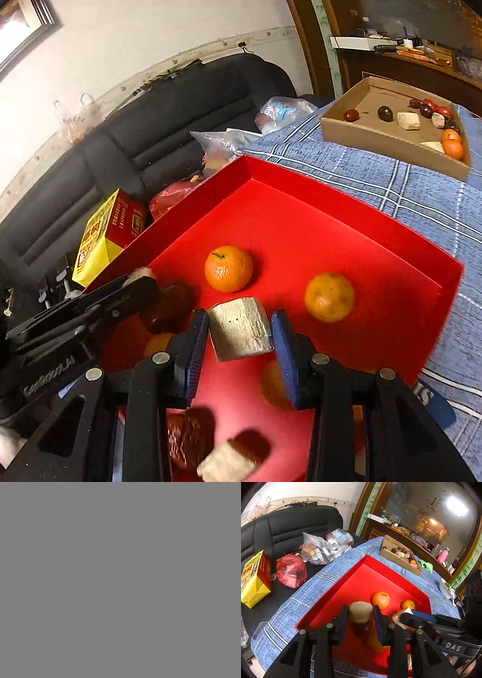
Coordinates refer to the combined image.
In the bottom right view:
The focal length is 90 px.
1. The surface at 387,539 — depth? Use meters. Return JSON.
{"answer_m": 0.558}
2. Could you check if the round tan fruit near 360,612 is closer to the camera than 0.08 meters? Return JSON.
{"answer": false}
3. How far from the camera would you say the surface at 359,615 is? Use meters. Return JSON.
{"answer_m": 0.111}
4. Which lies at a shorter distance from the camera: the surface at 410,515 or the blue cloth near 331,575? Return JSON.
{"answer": "blue cloth near 331,575"}
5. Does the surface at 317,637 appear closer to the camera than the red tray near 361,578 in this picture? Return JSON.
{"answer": true}
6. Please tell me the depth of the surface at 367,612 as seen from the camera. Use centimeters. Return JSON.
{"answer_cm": 11.2}
